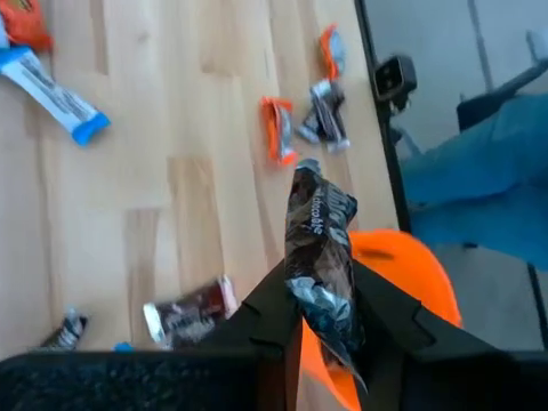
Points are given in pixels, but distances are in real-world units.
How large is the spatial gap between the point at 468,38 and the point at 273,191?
224.2 centimetres

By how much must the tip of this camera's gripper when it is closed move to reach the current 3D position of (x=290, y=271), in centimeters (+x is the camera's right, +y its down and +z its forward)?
(-1.0, -0.5, -2.5)

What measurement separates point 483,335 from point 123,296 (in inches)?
70.28

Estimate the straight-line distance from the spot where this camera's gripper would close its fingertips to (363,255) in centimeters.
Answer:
25.8

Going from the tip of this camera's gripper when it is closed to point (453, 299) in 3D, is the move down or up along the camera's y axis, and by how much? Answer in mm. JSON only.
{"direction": "down", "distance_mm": 63}

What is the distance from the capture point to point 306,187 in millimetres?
113

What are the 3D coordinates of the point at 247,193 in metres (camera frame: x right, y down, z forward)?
(-0.027, -0.012, 0.381)

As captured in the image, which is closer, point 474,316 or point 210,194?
point 210,194

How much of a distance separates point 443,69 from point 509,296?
1211 millimetres

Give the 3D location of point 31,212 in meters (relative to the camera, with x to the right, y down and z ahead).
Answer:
(-0.192, 0.006, 0.297)

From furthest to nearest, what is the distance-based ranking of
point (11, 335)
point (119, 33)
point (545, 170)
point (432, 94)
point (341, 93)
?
1. point (432, 94)
2. point (545, 170)
3. point (341, 93)
4. point (119, 33)
5. point (11, 335)

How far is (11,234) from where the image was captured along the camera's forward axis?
289 millimetres

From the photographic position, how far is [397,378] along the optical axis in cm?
6.2

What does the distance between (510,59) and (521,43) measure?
19.4 cm

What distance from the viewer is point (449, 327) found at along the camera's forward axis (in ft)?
0.212

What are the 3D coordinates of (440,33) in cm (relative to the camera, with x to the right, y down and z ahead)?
(90.4, -93.4, 197.1)

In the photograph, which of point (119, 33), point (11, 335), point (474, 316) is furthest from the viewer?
point (474, 316)

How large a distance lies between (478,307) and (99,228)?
178.6 cm

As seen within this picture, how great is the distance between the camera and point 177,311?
0.317 metres

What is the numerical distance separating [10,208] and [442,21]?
229.5 centimetres

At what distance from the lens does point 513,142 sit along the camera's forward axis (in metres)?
0.690

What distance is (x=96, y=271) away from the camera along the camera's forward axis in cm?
30.8

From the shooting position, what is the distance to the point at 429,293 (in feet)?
1.083

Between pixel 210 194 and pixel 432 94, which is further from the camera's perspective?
pixel 432 94

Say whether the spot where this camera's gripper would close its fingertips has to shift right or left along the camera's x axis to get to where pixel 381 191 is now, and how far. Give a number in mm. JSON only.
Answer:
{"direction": "right", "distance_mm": 122}

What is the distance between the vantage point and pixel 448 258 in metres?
1.616

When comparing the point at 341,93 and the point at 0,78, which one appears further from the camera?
the point at 341,93
